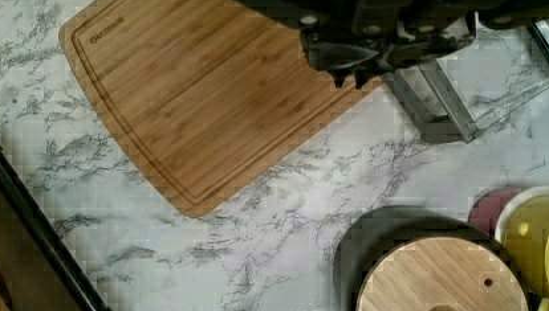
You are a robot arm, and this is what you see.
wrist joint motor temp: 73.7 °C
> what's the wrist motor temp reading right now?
73.7 °C
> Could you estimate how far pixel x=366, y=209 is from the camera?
19.9 in
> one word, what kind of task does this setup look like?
cooking
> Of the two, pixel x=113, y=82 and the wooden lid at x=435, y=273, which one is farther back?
Pixel x=113, y=82
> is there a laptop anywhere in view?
no, none visible
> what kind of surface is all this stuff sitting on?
white and grey marble-look countertop
